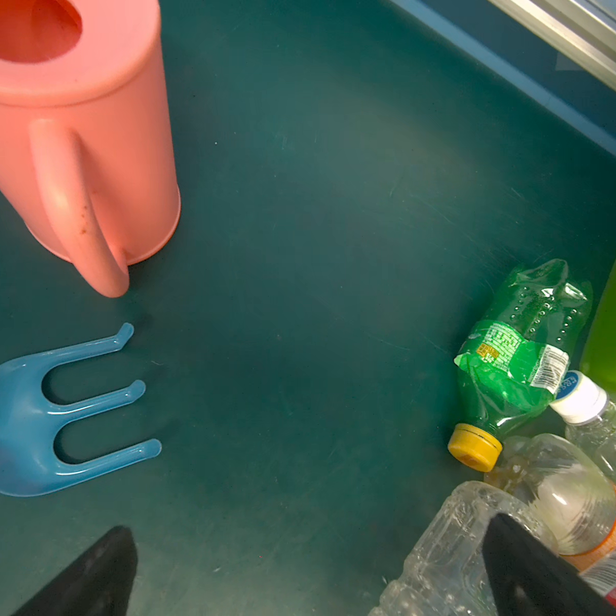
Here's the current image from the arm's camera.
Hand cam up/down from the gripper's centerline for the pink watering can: up
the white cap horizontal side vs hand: right
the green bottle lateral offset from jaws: right by 0.15 metres
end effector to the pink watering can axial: 0.08 metres
